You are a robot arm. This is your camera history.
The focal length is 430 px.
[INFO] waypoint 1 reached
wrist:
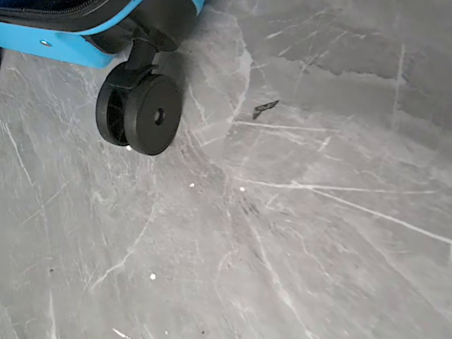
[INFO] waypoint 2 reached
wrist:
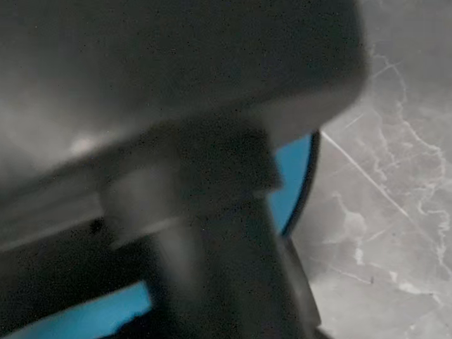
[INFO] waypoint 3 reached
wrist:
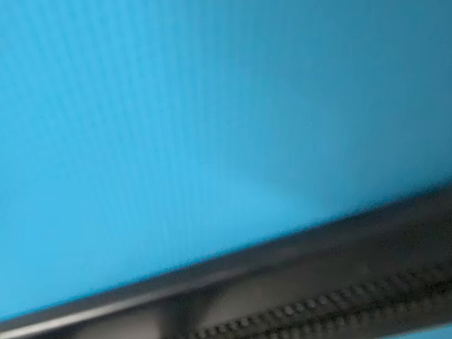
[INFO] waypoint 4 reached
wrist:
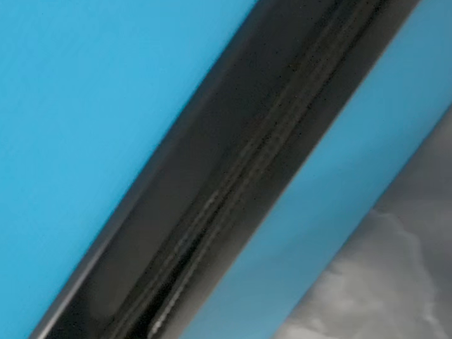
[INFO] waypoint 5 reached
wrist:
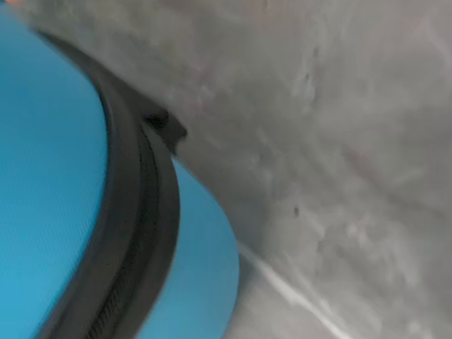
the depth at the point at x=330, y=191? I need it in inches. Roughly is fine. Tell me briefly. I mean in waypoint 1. 12 in from the camera.
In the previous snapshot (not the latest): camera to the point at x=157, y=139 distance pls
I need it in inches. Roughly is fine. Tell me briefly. I'd say 3 in.
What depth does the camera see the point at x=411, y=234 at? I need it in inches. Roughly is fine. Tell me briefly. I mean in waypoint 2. Its depth is about 10 in.
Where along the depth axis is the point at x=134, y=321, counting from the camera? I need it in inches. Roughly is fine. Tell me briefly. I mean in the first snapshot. Looks like 13 in.
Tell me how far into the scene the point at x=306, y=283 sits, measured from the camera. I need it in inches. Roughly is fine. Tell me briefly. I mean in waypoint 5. Approximately 8 in.
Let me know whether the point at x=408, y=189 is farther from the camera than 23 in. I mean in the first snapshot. No.
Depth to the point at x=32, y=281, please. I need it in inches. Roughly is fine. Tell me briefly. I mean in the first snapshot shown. 15 in or so.
